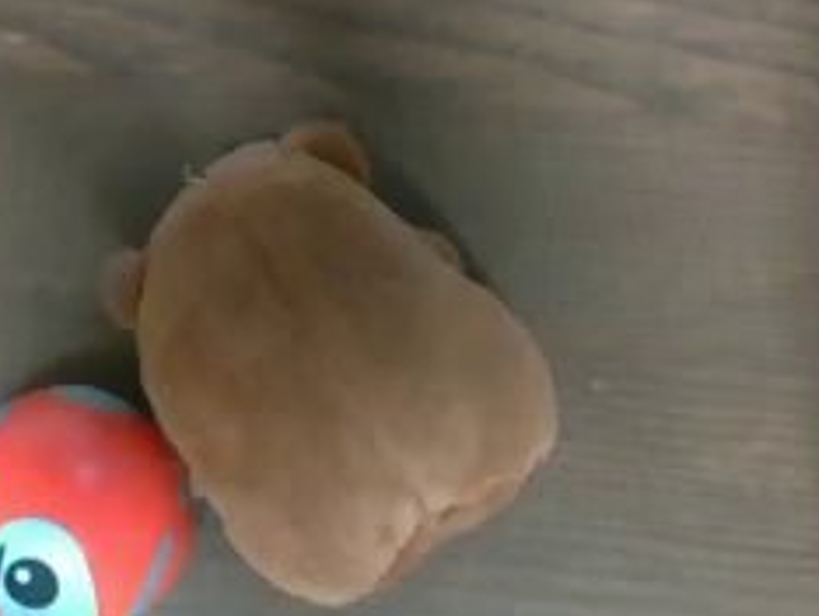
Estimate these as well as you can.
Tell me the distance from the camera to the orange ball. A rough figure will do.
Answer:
approximately 25 cm
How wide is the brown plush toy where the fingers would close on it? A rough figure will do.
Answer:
approximately 7 cm
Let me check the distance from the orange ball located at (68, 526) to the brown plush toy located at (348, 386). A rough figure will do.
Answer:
approximately 7 cm
